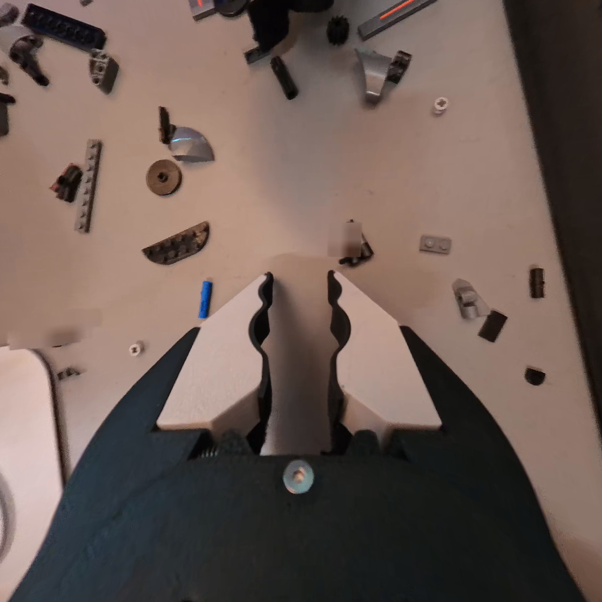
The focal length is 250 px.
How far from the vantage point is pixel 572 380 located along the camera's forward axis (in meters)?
0.14

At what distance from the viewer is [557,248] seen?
13.9 centimetres

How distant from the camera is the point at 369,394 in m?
0.07

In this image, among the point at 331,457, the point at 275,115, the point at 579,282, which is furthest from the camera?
the point at 275,115

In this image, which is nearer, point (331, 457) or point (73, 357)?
point (331, 457)

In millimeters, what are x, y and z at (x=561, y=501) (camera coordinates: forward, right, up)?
(134, 138, -106)

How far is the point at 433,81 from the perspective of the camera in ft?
0.49

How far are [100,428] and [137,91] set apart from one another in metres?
0.22

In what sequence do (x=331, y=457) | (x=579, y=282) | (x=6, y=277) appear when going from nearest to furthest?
(x=331, y=457)
(x=579, y=282)
(x=6, y=277)

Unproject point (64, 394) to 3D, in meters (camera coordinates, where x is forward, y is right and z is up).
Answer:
(0.174, -0.163, -0.064)

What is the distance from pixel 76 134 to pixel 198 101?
9.2cm

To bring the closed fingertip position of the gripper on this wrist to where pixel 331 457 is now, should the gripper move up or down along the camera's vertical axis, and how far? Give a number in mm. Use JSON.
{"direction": "down", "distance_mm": 48}

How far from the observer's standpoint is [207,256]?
16.4 centimetres

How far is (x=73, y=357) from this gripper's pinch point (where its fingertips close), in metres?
0.17

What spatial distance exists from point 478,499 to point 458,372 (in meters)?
0.11

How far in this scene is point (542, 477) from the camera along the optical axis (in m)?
0.14

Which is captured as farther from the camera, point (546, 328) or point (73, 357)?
point (73, 357)

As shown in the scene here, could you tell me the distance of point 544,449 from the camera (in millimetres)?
136

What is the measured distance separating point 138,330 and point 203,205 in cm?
9.3

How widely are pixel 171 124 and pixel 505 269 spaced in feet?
0.73

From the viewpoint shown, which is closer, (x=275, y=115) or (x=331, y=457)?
(x=331, y=457)

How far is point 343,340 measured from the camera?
9.9 cm

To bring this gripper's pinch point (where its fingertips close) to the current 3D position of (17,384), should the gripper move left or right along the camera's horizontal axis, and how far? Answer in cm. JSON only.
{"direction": "left", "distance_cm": 19.7}

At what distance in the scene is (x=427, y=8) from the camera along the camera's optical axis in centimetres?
15.1

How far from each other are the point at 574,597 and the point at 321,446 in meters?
0.12

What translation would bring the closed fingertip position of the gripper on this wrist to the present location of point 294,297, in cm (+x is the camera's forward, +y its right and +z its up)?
(0.5, -0.4, -1.3)

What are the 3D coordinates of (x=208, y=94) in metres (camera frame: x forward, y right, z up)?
(0.167, -0.061, 0.136)
